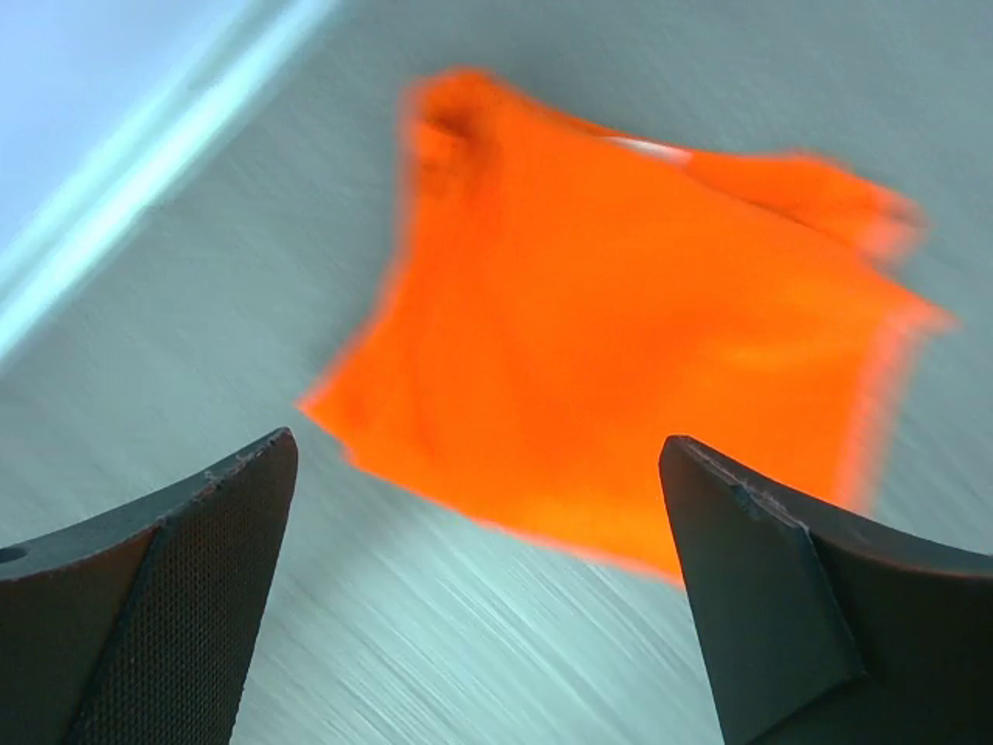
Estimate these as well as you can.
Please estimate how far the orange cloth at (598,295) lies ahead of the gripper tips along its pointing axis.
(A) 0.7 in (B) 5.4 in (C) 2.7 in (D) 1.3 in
B
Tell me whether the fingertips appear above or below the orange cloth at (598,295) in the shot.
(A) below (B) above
A
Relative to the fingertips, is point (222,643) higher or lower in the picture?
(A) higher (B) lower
B
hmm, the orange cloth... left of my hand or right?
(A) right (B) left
A
